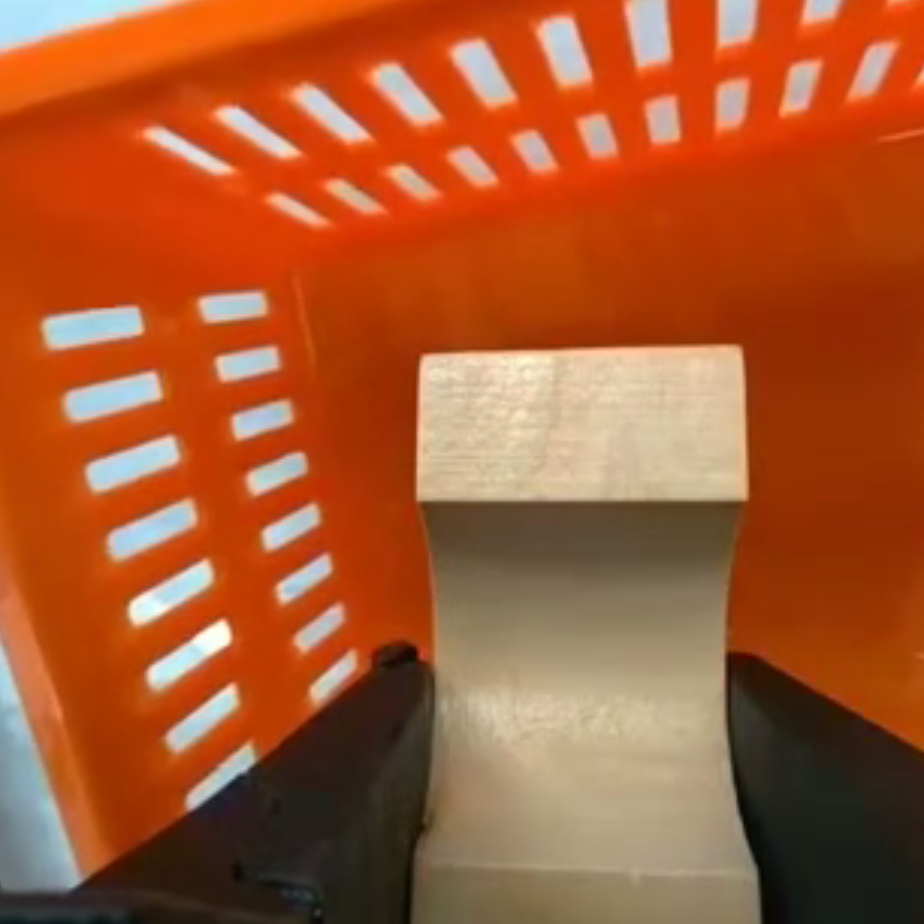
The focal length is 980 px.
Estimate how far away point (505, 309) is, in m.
0.125
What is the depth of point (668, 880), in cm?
8.2
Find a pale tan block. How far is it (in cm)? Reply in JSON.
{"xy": [587, 665], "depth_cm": 9.3}
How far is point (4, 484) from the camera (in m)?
0.087
